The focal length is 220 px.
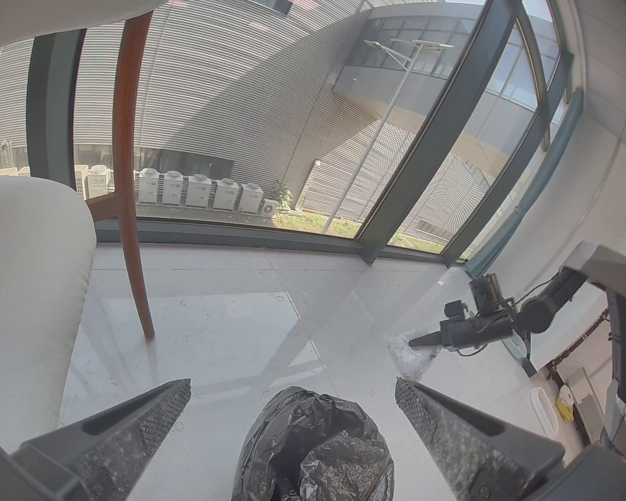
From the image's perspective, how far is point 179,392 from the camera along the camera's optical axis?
0.231 ft

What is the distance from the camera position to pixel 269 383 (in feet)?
1.64

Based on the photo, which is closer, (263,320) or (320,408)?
(320,408)

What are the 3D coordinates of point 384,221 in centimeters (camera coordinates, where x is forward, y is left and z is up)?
(124.7, -41.1, 16.7)

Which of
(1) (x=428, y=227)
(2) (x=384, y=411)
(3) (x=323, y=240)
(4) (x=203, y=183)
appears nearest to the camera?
(2) (x=384, y=411)

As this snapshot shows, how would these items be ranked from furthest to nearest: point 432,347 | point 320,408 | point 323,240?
1. point 323,240
2. point 432,347
3. point 320,408

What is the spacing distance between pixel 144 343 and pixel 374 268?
3.980 ft

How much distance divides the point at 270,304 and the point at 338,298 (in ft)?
1.09

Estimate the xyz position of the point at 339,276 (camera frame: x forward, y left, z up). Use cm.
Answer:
(107.6, -13.2, -12.5)

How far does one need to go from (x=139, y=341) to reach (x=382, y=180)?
1276mm

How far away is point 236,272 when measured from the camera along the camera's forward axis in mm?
776

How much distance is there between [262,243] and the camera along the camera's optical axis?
940 millimetres

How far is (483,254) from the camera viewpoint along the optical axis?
2.42 metres

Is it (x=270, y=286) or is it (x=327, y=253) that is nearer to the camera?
(x=270, y=286)

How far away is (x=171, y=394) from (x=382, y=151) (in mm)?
1208

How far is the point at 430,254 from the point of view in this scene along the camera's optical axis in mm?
2066

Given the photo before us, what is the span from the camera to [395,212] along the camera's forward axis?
3.916ft

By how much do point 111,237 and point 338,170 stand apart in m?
0.96

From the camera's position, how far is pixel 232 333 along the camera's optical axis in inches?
22.39

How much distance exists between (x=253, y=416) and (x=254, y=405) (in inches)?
1.17

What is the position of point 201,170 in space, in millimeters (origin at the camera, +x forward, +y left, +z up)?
(709, 393, 296)

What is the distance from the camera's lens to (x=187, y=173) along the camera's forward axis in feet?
2.26

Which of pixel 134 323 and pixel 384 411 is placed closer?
pixel 134 323
